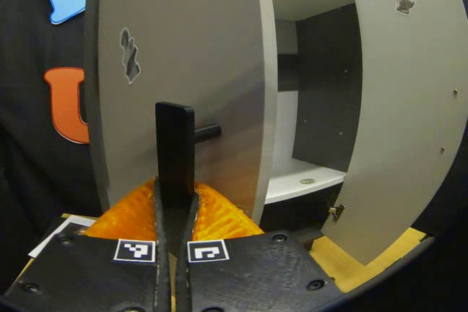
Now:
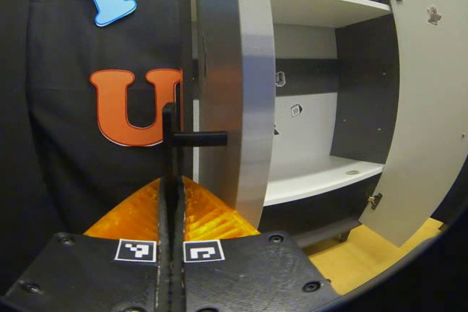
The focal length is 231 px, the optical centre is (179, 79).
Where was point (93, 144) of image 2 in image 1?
[48, 140]
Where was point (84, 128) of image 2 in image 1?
[39, 125]
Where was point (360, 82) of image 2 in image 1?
[321, 80]
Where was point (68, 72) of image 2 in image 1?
[24, 70]
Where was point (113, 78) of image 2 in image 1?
[65, 75]
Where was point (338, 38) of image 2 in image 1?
[298, 32]
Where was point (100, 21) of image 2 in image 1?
[54, 19]
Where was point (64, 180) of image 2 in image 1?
[26, 177]
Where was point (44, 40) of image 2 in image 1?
[3, 38]
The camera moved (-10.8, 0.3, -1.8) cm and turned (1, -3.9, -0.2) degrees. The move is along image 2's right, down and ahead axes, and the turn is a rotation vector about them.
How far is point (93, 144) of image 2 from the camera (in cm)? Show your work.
In image 1: (48, 140)
Lens distortion: too large to triangulate
Depth by eye: about 71.4 cm
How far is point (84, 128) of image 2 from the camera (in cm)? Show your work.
In image 1: (39, 125)
Lens distortion: too large to triangulate
Depth by eye: about 71.1 cm
